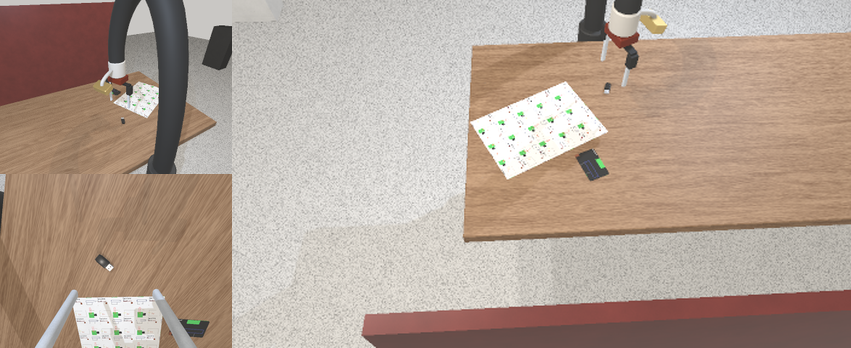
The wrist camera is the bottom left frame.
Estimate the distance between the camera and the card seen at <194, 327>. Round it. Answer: 27 cm
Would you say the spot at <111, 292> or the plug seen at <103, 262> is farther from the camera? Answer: the spot at <111, 292>
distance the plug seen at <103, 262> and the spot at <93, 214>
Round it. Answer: 9 cm
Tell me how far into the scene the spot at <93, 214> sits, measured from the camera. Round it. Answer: 19 cm
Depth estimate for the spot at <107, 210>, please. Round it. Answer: 19 cm
